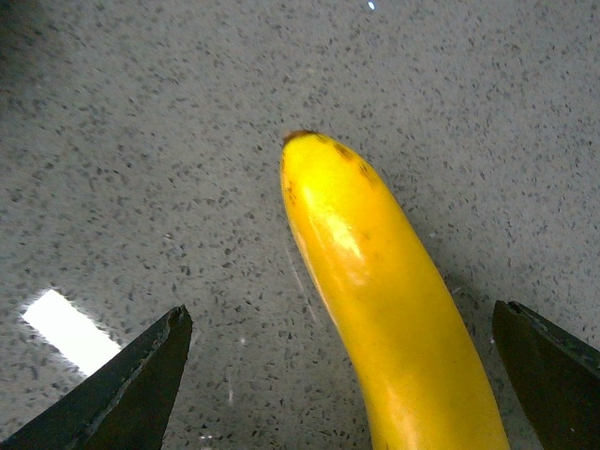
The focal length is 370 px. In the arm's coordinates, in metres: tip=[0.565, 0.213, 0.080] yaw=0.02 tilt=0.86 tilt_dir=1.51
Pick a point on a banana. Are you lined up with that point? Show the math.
Banana: at (427, 396)
Where the gripper would land if lowered straight down: (310, 325)
Error right in the image ≈ 0.028 m
Error up in the image ≈ -0.021 m
Image right, in the arm's axes = (cos(yaw), sin(yaw)) = (cos(0.02), sin(0.02)) = (1.000, 0.020)
Image up, in the arm's axes = (-sin(yaw), cos(yaw)) = (-0.020, 1.000)
Move = error right × image right + error up × image up = 0.028 × (1.000, 0.020) + (-0.021) × (-0.020, 1.000) = (0.028, -0.020) m
Target = tip + move = (0.565, 0.213) + (0.028, -0.020) = (0.593, 0.193) m
Length of the move = √(0.028² + (-0.020)²) = 0.034 m
Lined up (within 0.02 m)? 0.034 ≥ 0.02, so no
